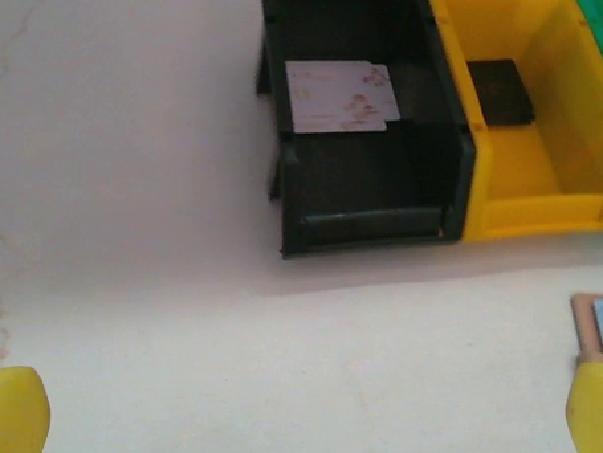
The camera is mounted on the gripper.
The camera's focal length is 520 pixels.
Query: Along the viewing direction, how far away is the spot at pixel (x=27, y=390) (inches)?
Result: 3.6
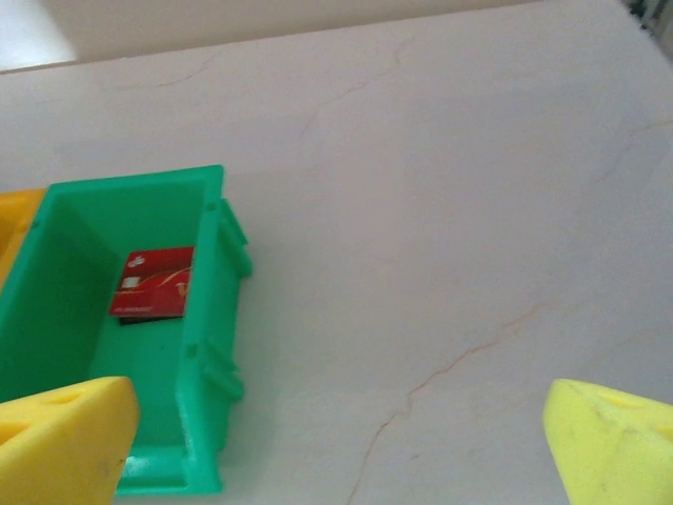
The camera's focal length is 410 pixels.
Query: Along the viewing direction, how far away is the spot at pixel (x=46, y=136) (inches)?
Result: 17.1
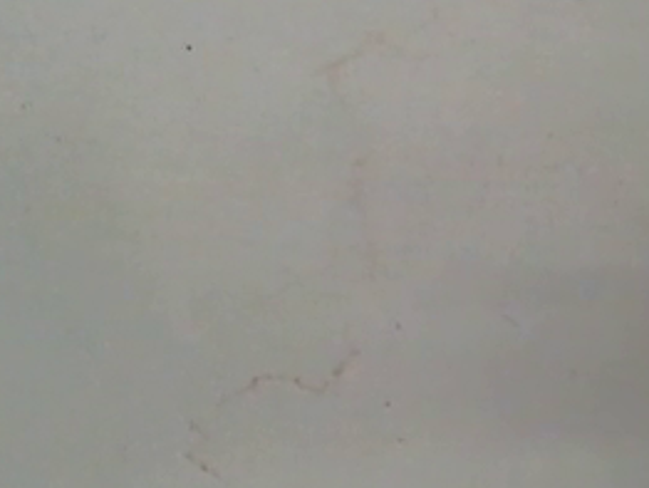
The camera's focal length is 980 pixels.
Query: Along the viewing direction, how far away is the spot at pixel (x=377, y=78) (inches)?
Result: 7.2
